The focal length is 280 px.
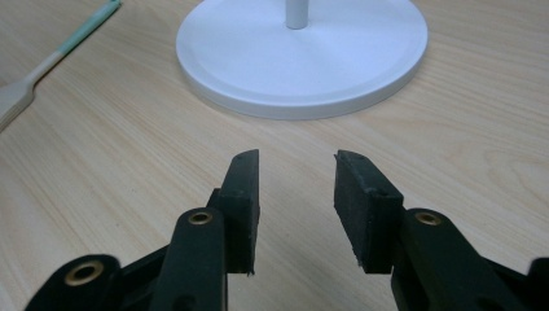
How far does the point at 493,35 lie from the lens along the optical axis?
23.0 centimetres

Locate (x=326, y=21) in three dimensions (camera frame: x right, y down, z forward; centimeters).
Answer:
(4.6, -11.5, 24.2)

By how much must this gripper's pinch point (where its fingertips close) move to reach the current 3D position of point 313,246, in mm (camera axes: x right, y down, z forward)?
(11, 38, 25)

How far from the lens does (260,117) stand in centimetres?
19.1

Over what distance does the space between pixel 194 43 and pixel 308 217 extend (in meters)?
0.17

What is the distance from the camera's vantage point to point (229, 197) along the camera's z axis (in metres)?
0.07

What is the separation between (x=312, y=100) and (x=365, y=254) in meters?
0.12

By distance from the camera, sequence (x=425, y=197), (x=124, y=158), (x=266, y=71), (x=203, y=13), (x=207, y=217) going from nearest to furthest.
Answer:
1. (x=207, y=217)
2. (x=425, y=197)
3. (x=124, y=158)
4. (x=266, y=71)
5. (x=203, y=13)

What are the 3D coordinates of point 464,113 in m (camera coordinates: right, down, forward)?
(0.124, -0.027, 0.182)

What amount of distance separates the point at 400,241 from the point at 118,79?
0.793ft

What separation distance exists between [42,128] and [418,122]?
0.856ft

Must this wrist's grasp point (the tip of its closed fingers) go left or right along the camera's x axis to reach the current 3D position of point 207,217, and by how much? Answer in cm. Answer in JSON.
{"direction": "left", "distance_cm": 2.5}

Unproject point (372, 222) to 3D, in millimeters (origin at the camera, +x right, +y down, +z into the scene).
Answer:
(25, 17, 72)

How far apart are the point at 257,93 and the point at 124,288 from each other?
150 millimetres

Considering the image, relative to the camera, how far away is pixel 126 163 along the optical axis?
0.580ft

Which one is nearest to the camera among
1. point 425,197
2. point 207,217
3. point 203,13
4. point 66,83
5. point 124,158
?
point 207,217

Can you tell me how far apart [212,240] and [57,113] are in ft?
0.71

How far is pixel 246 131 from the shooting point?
0.18 m

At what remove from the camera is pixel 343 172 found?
0.09m

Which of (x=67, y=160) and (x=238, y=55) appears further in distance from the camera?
(x=238, y=55)

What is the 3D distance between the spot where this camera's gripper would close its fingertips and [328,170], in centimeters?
5.5

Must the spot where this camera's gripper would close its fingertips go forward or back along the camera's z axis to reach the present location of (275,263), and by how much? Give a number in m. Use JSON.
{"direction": "forward", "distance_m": 0.021}

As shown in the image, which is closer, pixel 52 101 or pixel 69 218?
pixel 69 218

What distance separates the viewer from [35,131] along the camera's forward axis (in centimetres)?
20.1

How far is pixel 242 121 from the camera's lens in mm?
191

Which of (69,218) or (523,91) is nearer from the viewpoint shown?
(69,218)

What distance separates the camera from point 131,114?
0.668ft
